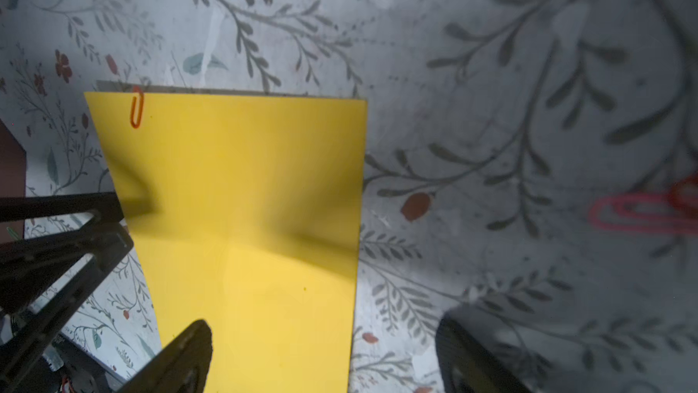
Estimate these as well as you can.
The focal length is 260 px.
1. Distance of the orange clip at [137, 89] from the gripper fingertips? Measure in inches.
5.4
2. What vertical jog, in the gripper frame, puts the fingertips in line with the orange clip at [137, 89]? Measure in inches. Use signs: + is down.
-2.8
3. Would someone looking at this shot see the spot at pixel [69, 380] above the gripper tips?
no
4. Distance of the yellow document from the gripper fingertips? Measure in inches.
2.8
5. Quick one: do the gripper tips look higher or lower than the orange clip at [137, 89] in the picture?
lower
